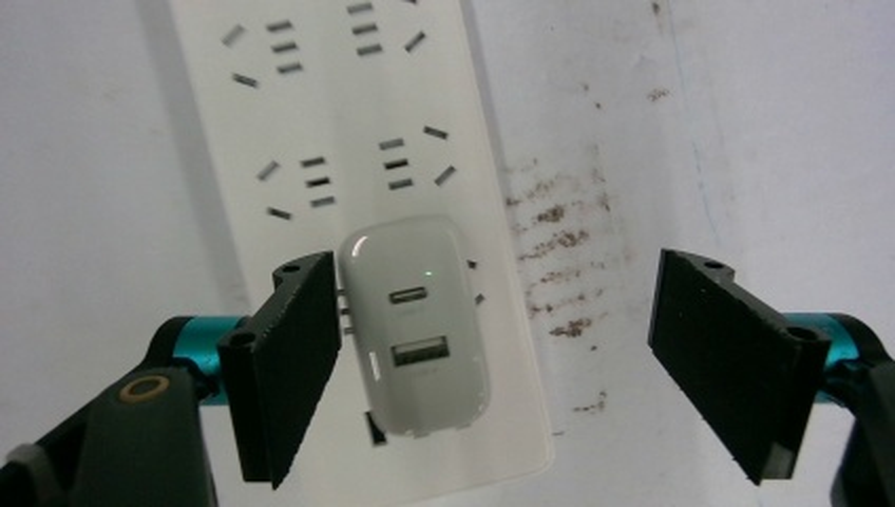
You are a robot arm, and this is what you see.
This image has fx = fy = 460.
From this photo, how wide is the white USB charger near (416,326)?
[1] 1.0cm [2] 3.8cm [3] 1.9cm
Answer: 2
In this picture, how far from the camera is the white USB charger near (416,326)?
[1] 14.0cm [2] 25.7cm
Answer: 1
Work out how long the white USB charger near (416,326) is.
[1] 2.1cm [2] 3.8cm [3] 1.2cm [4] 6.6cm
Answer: 4
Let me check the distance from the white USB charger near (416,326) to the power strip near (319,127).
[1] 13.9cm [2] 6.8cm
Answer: 2
